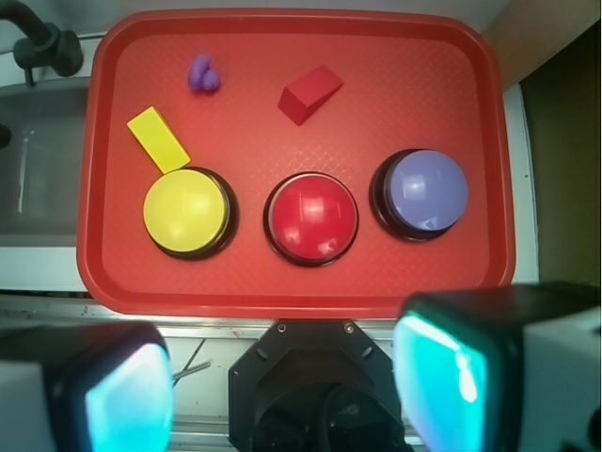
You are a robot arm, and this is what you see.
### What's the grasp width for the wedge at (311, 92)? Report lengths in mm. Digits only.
32

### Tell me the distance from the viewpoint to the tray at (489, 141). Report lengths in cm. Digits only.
29.9

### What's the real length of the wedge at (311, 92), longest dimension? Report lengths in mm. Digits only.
62

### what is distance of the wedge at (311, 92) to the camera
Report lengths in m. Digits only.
0.287

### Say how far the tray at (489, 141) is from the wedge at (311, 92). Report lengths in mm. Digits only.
185

